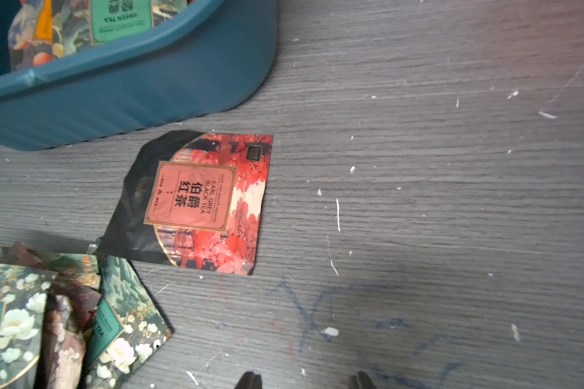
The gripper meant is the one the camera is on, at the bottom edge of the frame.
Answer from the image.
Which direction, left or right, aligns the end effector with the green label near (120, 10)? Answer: left
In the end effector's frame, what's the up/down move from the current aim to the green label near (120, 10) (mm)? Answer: up: 126mm
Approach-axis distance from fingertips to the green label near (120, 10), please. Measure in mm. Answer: about 129mm
